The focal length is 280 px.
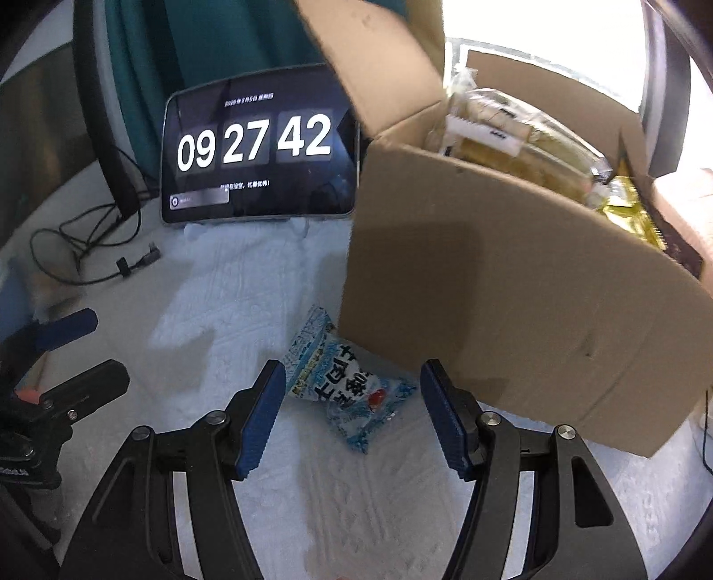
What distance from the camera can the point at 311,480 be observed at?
0.413ft

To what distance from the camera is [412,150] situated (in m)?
0.093

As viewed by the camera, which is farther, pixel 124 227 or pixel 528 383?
pixel 124 227

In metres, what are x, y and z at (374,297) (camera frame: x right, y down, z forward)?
(0.011, 0.003, 0.138)

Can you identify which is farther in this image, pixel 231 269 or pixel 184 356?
pixel 231 269

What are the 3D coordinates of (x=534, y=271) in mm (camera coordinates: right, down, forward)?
(72, -8, 92)

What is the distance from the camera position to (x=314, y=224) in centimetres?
28.0

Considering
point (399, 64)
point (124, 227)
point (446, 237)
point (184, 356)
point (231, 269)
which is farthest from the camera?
point (124, 227)

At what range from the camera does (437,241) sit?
0.352ft

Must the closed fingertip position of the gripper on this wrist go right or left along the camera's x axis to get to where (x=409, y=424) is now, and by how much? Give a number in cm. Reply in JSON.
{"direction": "right", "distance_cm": 3.3}

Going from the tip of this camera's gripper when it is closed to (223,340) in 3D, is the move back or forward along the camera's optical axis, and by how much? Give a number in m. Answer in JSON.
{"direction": "forward", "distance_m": 0.056}

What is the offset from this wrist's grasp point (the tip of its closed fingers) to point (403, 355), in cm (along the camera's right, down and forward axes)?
(2.6, -0.2, 1.5)

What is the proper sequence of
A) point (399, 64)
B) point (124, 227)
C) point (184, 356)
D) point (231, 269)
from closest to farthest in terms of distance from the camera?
point (399, 64) → point (184, 356) → point (231, 269) → point (124, 227)

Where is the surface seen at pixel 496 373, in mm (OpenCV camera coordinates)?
(73, 41, 122)

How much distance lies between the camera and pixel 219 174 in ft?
0.837

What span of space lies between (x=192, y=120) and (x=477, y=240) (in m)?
0.328

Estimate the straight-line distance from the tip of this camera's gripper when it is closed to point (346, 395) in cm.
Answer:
2.6

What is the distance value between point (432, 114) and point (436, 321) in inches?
6.01

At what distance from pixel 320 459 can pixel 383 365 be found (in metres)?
0.067

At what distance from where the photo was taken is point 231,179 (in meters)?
0.257

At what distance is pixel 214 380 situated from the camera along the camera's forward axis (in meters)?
0.164

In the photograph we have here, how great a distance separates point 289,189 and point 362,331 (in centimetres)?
18.3

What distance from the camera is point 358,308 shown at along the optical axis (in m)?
0.145

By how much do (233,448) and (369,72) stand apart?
169mm

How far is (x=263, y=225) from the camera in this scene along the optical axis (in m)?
0.276

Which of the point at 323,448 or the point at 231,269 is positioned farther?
the point at 231,269

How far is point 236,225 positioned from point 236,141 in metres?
0.096
